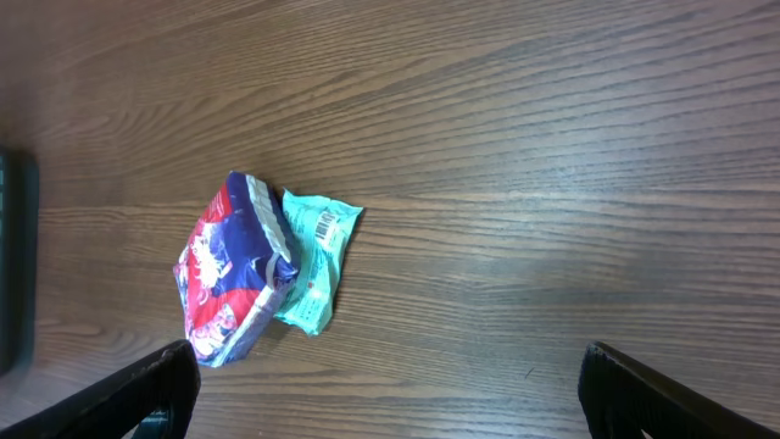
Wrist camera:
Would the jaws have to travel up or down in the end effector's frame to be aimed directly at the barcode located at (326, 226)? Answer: Move down.
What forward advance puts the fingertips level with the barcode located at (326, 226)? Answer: About 25.0 centimeters along the axis.
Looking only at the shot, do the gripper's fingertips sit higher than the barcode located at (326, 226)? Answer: No.
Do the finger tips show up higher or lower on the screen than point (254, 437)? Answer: In the image, the finger tips appear higher than point (254, 437).
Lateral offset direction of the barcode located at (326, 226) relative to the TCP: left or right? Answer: Hmm, left.
